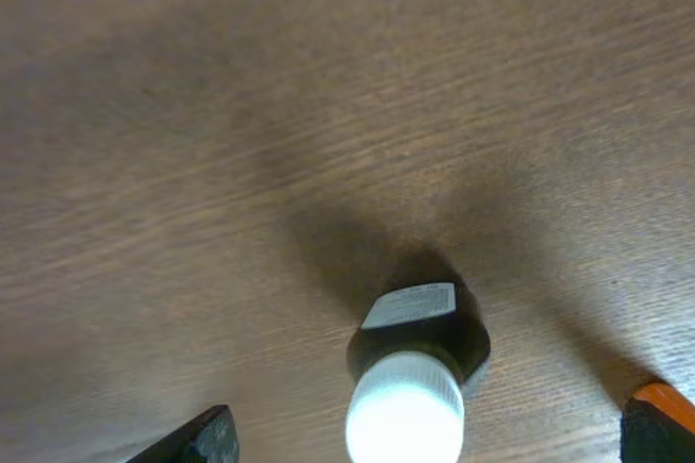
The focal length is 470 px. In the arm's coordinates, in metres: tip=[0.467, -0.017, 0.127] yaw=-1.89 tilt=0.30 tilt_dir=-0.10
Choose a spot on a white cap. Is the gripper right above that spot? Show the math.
White cap: pixel (406, 404)
Spot straight below the gripper: (416, 388)
Offset right in the picture ≈ -0.002 m
Offset up in the picture ≈ -0.004 m
Picture right, in the arm's axes = (cos(yaw), sin(yaw)) = (cos(-1.89), sin(-1.89)) = (-0.314, -0.949)
Picture up, in the arm's axes = (-sin(yaw), cos(yaw)) = (0.949, -0.314)
Move = offset right × picture right + offset up × picture up = -0.002 × (-0.314, -0.949) + (-0.004) × (0.949, -0.314) = (-0.003, 0.003) m
New position = tip + move = (0.467, -0.017) + (-0.003, 0.003) = (0.464, -0.014) m
Distance to move = √((-0.003)² + 0.003²) = 0.004 m
Lined up (within 0.02 m)? 0.004 < 0.02, so yes
